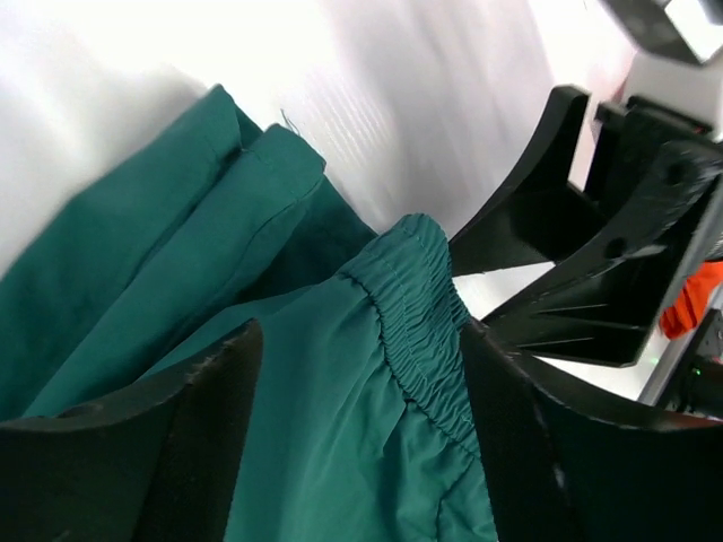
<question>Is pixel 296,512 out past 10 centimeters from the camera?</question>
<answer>yes</answer>
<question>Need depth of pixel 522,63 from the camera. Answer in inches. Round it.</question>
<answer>12 inches</answer>
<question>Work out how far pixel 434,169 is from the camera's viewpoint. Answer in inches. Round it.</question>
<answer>11 inches</answer>
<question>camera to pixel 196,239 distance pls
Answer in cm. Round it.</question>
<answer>18 centimeters</answer>
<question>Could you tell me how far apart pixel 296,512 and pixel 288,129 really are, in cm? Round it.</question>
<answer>17 centimeters</answer>
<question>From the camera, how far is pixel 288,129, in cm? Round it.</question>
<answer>20 centimeters</answer>
